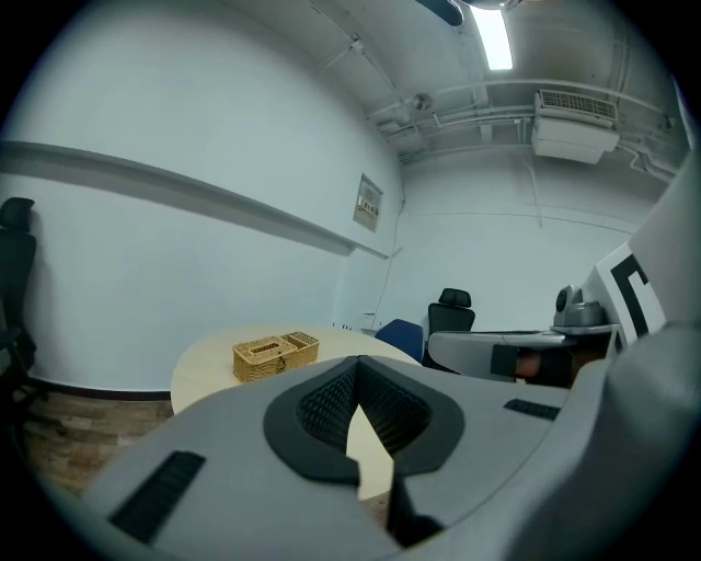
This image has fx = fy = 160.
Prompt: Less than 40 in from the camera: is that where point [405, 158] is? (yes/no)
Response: no

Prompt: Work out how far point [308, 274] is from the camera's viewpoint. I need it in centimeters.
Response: 141.8 cm.

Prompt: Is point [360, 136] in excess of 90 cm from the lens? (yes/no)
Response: yes

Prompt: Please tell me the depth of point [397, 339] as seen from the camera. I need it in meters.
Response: Around 1.193 m.

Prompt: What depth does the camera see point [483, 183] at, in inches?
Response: Roughly 59.0 in.

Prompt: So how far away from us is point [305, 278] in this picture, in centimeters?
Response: Estimated at 139.8 cm.

